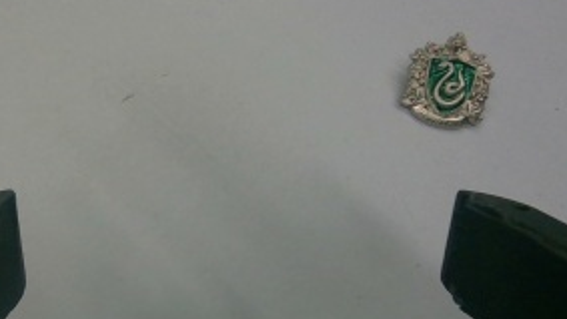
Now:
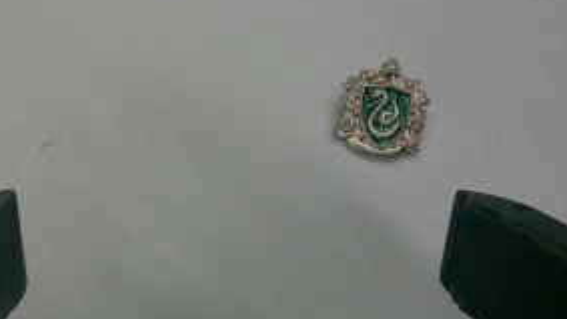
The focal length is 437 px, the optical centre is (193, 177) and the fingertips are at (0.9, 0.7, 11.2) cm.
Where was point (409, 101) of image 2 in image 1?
[474, 73]
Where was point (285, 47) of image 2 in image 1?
[353, 21]
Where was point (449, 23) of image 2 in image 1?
[510, 7]
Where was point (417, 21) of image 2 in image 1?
[479, 4]
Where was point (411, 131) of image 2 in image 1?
[475, 102]
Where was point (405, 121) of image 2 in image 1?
[469, 92]
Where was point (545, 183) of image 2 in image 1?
out of view
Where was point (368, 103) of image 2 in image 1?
[434, 74]
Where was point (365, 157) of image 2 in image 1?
[429, 125]
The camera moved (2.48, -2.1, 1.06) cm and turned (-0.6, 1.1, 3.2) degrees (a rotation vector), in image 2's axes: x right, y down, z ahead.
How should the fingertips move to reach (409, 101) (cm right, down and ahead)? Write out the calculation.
In image 1: (474, 73)
Lens distortion: small
With the camera's turn undone = (474, 73) rotated by (0.6, -1.1, -3.2) degrees = (457, 54)
Parallax in x = 457 - 409 = 48 px
Pixels from centre = 457 - 193 = 264 px
Depth = (focal length × move right - pixels from centre × move ahead) / parallax = (437 × 2.48 - 264 × 1.06) / 48 = (1083.76 - 279.84) / 48 = 803.92 / 48 = 16.7 cm
Right of the camera = (x - centre x) × depth / focal length = (409 - 193) × 16.7 / 437 = 8.3 cm
Down from the camera = (y - centre y) × depth / focal length = (101 - 177) × 16.7 / 437 = -2.9 cm
From the fingertips = (right, down, depth) - fingertips = (8.3, -2.9, 16.7) - (0.9, 0.7, 11.2) = (7.4, -3.6, 5.5) cm
If I closed now, would that point be between the fingertips? no
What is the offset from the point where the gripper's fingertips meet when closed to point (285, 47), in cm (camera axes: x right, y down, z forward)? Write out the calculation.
In image 1: (353, 21)
Lens distortion: small
With the camera's turn undone = (353, 21) rotated by (0.6, -1.1, -3.2) degrees = (335, 8)
Parallax in x = 335 - 285 = 50 px
Pixels from centre = 335 - 193 = 142 px
Depth = (focal length × move right - pixels from centre × move ahead) / parallax = (437 × 2.48 - 142 × 1.06) / 50 = (1083.76 - 150.52) / 50 = 933.24 / 50 = 18.7 cm
Right of the camera = (x - centre x) × depth / focal length = (285 - 193) × 18.7 / 437 = 3.9 cm
Down from the camera = (y - centre y) × depth / focal length = (47 - 177) × 18.7 / 437 = -5.6 cm
From the fingertips = (right, down, depth) - fingertips = (3.9, -5.6, 18.7) - (0.9, 0.7, 11.2) = (3.0, -6.3, 7.5) cm
If I closed now, would that point be between the fingertips? no
